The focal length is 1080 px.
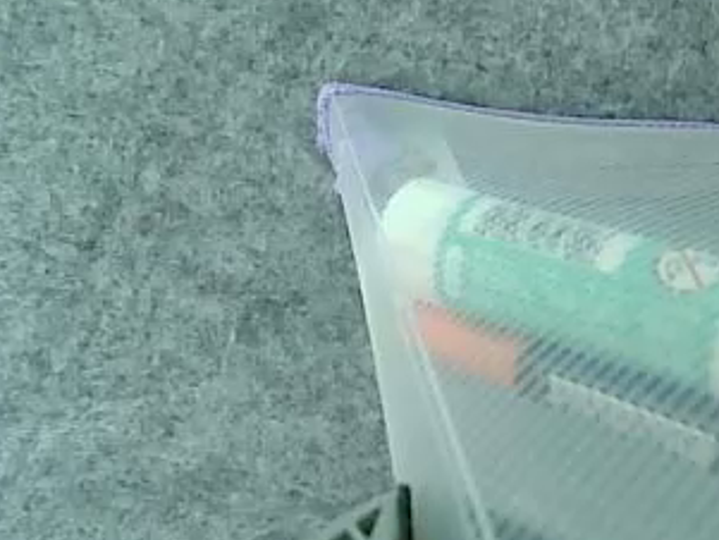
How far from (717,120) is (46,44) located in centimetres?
15.9

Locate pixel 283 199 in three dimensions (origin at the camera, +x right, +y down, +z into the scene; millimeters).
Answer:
(-18, -16, 260)

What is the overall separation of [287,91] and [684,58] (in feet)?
0.319

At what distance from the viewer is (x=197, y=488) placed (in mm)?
261

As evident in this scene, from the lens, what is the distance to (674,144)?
260 mm

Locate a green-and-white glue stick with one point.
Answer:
(624, 285)

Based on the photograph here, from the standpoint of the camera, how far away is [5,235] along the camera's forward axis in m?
0.258

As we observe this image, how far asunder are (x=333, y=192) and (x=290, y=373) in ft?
0.146

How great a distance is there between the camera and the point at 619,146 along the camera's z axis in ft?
0.845

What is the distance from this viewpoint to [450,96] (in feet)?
0.859

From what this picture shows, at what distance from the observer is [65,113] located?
257 mm

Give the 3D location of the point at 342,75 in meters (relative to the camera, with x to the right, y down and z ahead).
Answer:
(-0.004, -0.045, 0.260)

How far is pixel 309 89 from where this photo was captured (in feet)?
0.852

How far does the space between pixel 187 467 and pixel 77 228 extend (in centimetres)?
6.1

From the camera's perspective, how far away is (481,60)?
26.2cm
